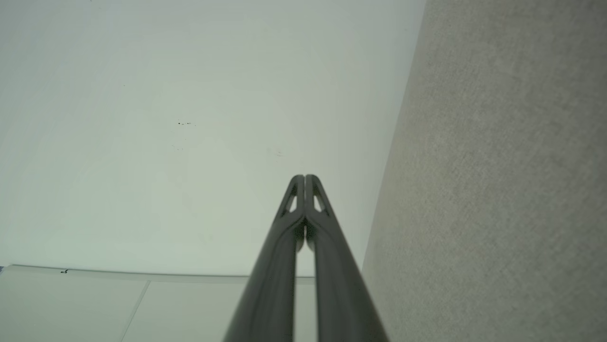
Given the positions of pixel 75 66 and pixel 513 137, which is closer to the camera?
pixel 513 137

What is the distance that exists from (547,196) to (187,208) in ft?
2.832

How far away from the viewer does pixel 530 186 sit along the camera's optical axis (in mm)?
137

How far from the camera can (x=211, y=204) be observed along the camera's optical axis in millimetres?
778

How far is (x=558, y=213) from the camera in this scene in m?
0.120

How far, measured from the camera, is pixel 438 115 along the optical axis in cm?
23.6

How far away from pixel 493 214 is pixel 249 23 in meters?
0.525

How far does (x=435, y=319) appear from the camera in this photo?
239 millimetres

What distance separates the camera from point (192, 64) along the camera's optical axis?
532mm

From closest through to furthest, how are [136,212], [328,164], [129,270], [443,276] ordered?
[443,276] < [328,164] < [136,212] < [129,270]

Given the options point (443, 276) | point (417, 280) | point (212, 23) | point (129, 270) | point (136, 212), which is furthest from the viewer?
point (129, 270)

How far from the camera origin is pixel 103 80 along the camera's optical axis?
1.833 ft

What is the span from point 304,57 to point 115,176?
0.696 metres

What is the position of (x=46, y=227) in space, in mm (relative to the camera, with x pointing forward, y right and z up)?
(861, -1017, -237)

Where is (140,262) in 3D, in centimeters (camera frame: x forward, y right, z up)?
(98.1, -70.3, -40.9)

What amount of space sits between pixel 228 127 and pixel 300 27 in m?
0.299

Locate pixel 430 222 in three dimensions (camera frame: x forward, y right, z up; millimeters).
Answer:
(251, 140, -59)

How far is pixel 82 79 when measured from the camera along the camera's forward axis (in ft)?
1.831

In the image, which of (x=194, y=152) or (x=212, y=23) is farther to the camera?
(x=194, y=152)

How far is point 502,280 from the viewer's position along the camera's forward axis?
156 millimetres

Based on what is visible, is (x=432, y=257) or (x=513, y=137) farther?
(x=432, y=257)

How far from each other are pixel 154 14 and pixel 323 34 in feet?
1.185

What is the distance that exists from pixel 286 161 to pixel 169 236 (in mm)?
588
